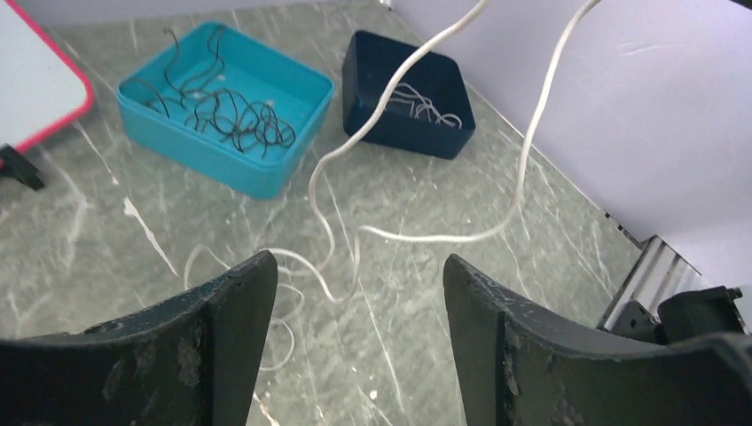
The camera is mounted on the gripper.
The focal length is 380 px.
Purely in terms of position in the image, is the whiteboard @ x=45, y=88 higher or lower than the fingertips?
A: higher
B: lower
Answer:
A
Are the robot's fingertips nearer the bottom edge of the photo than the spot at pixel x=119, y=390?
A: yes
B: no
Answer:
B
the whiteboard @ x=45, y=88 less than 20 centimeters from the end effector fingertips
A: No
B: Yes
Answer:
A
